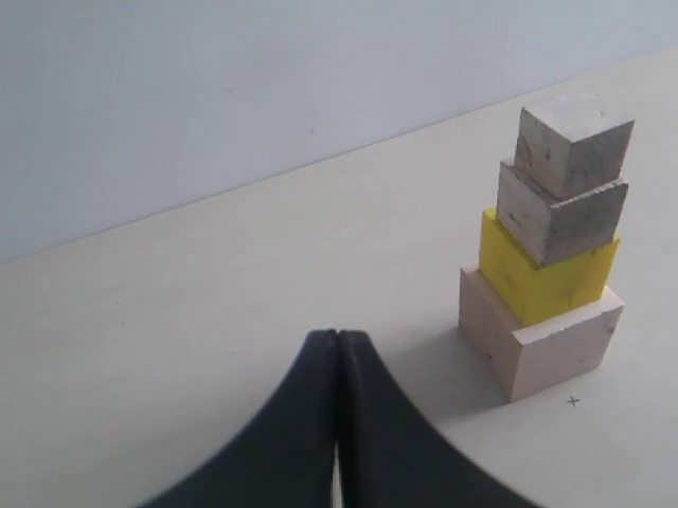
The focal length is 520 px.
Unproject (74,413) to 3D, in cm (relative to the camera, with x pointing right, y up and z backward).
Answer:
(-22.0, -15.4, -44.2)

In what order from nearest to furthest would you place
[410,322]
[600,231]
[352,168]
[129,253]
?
[600,231]
[410,322]
[129,253]
[352,168]

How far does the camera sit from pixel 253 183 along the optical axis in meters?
0.64

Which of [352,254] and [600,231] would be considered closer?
[600,231]

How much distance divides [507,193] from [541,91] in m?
0.45

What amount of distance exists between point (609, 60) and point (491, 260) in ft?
1.66

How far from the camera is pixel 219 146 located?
0.59 metres

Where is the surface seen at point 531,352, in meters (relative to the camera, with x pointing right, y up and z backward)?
(0.133, -0.084, -0.358)

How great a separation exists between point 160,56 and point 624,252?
0.48m

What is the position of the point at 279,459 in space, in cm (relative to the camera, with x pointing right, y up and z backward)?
(-0.7, -3.0, -6.8)

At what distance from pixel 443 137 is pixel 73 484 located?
524 millimetres

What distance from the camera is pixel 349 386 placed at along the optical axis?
91mm

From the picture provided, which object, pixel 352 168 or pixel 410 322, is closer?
pixel 410 322

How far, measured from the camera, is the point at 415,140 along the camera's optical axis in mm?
662

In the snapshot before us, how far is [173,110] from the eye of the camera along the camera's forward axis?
548 millimetres

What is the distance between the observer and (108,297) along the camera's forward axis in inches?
20.98

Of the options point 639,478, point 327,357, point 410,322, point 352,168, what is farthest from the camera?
point 352,168

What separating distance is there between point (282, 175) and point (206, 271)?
0.17m

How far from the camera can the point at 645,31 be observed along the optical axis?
2.318 ft

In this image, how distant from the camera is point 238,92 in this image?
1.837ft

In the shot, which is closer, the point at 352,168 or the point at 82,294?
the point at 82,294

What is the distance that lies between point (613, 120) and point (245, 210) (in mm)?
420

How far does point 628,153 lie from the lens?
0.59 metres
